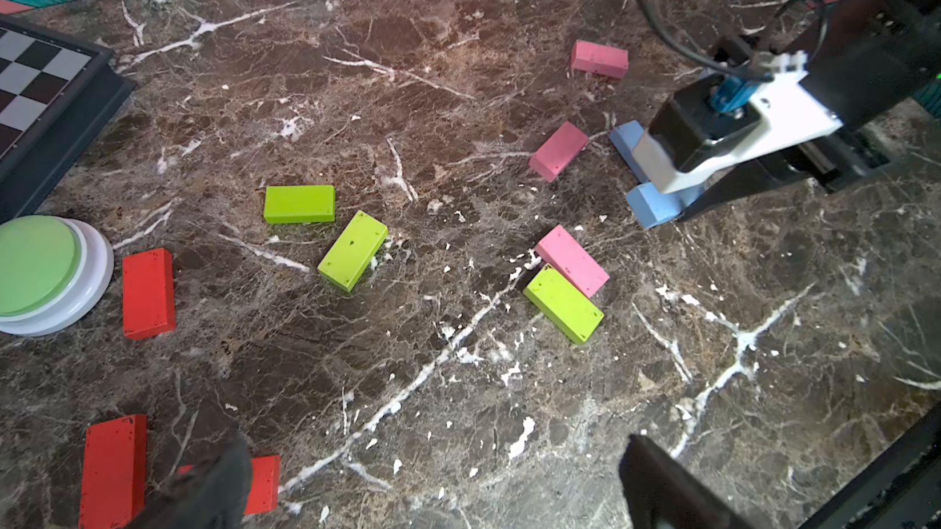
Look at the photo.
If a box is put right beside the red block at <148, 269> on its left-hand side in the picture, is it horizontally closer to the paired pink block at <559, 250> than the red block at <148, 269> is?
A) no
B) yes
A
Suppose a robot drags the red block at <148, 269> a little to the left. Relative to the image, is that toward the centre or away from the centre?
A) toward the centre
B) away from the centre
B
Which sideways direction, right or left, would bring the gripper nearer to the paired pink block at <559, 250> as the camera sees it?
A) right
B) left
A
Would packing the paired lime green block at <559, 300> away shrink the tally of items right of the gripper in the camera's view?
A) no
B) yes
B
